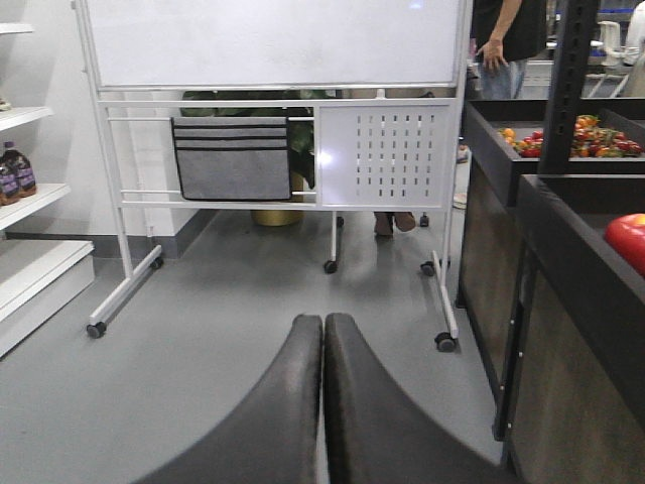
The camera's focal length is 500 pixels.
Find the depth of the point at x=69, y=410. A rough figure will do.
That's 144 cm.
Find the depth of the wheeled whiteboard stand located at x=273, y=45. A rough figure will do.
That's 157 cm.
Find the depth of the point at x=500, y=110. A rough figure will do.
That's 165 cm.
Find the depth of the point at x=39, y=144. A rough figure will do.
That's 217 cm.
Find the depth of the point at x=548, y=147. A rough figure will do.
That's 93 cm.
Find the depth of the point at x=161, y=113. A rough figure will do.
That's 199 cm.
